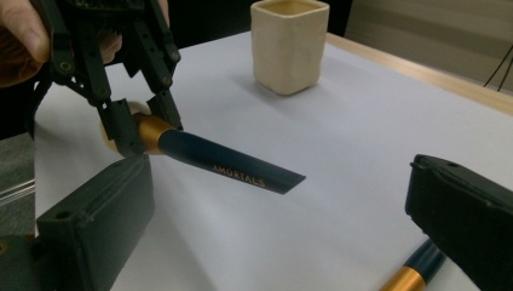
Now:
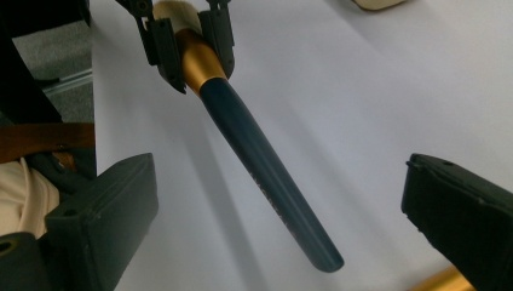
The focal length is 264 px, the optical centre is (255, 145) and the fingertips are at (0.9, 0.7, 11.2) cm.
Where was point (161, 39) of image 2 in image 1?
[119, 112]
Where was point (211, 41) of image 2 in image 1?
[160, 115]
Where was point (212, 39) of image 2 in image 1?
[161, 112]
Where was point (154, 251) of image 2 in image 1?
out of view
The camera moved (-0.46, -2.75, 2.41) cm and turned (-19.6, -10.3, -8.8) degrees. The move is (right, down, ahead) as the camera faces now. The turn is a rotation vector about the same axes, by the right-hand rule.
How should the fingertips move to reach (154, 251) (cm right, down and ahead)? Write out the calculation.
In image 1: out of view, so can't triangulate
Depth ≈ 17.7 cm
Right of the camera ≈ -6.9 cm
Down from the camera ≈ 7.2 cm
From the fingertips = (right, down, depth) - fingertips = (-6.9, 7.2, 17.7) - (0.9, 0.7, 11.2) = (-7.8, 6.5, 6.5) cm
Is that point where the fingertips would close? no
